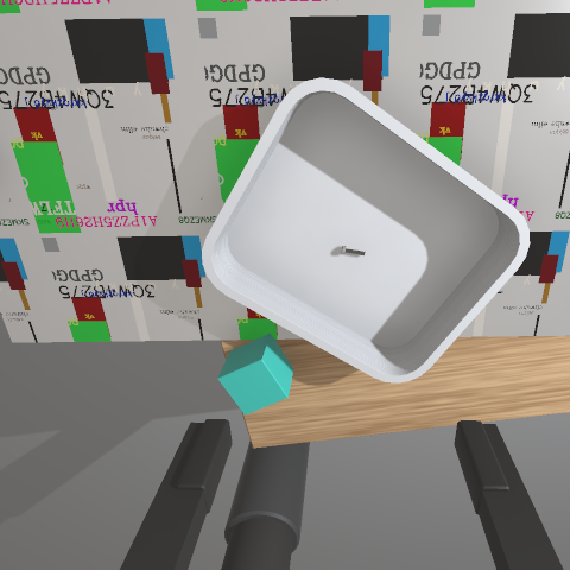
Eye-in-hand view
Q1. Is the point at (44, 236) left or right of the robot hand?
A1. left

Q2. Is the block left or right of the robot hand?
A2. left

Q3. Is the tray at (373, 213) left or right of the robot hand?
A3. right

Q4. Is the point at (36, 141) left or right of the robot hand?
A4. left

Q5. Is the point at (206, 282) left or right of the robot hand?
A5. left

Q6. How far is the fingertip position from the bolt? Round it.
A6. 0.23 m

